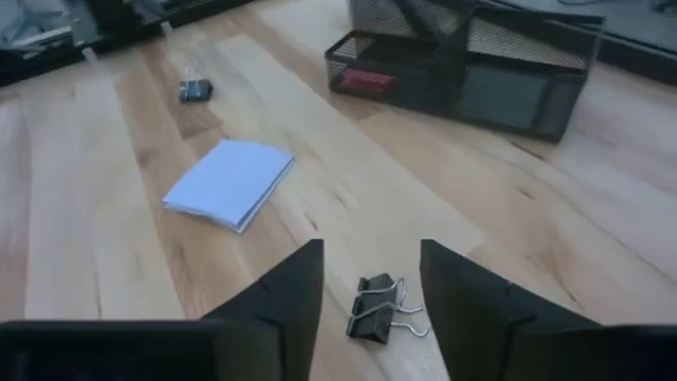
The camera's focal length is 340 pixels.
How far should the fingers shift up or down, in the wrist frame, to be in line with the organizer at (485,67)?
5.3 cm up
Along the gripper's pointing direction, would the organizer at (485,67) lie beyond a 50 cm advance?
no
How far are the tips of the gripper jaws from the binder clip at (377,305)?
7.8 cm
How far do I need to slide sideways to line up with the organizer at (485,67)?
12.7 cm right
